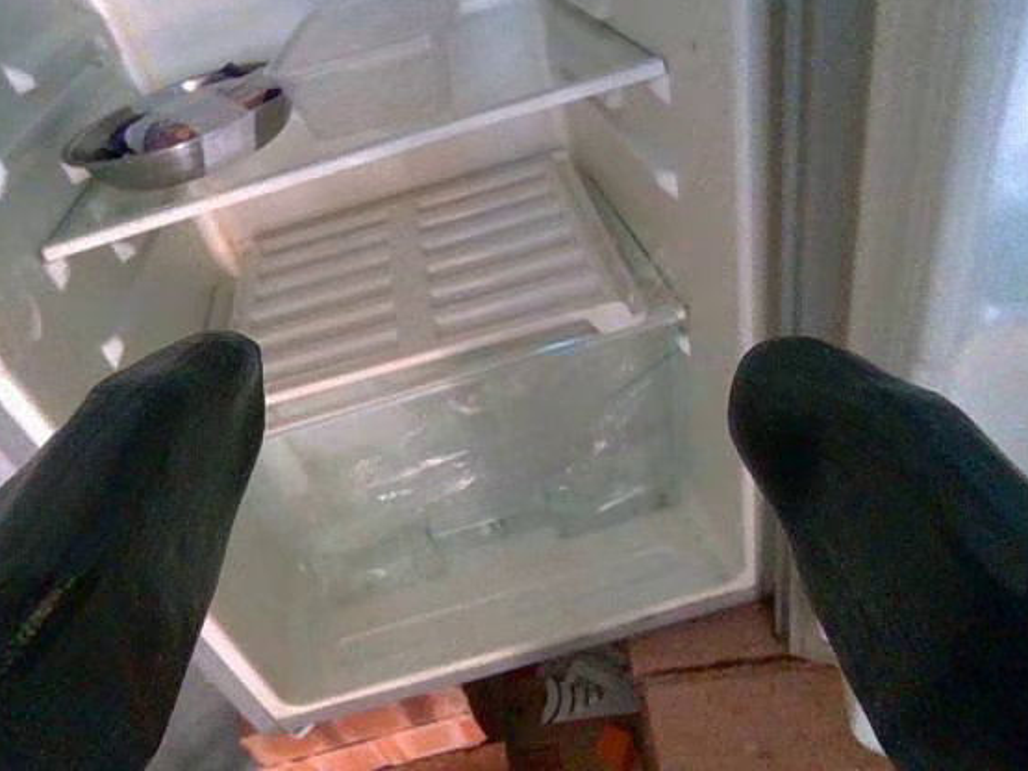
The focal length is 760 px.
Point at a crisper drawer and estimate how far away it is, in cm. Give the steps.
Position in the image: (465, 506)
Edges: (373, 206), (495, 667)
Apparent span = √((495 − 373)² + (667 − 206)²) = 477 px
Actual span ≈ 40.6 cm
Depth = focal length × actual span ÷ apparent span = 760 × 40.6 ÷ 477 = 64.7 cm
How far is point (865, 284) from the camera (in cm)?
31.6
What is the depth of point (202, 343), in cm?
9.1
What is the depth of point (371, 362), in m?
0.524
